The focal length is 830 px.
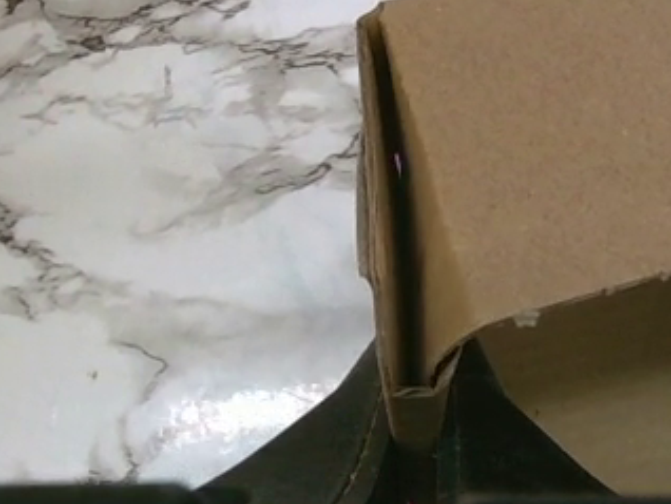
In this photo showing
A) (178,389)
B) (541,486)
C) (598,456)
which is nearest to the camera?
(541,486)

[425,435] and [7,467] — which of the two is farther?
[7,467]

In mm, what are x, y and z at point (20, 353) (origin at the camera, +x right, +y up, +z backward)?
(-83, -27, -236)

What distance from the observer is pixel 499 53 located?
0.093 meters

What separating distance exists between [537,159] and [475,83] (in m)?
0.013

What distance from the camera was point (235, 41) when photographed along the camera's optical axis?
240mm

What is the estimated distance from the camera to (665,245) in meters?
0.076

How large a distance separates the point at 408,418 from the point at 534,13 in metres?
0.051

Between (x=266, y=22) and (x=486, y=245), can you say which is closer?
(x=486, y=245)

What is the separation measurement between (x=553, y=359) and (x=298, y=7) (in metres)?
0.127

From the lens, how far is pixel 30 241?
24.3cm

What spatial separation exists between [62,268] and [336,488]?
0.577 feet

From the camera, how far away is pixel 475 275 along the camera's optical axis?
0.261ft

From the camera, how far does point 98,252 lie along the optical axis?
23.7 cm

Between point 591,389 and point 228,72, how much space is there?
0.135 meters

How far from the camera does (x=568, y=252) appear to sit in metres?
0.079

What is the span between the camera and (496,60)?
0.304 feet

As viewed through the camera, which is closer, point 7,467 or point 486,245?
point 486,245

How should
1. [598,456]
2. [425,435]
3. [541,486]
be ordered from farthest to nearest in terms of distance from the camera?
[598,456], [425,435], [541,486]

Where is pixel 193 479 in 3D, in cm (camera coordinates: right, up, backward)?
(-3.5, -5.7, -21.4)

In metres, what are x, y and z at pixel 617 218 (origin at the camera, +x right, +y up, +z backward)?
(0.028, 0.003, -0.079)

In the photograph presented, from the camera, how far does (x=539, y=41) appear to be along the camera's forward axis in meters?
0.093

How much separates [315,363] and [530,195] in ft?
0.445
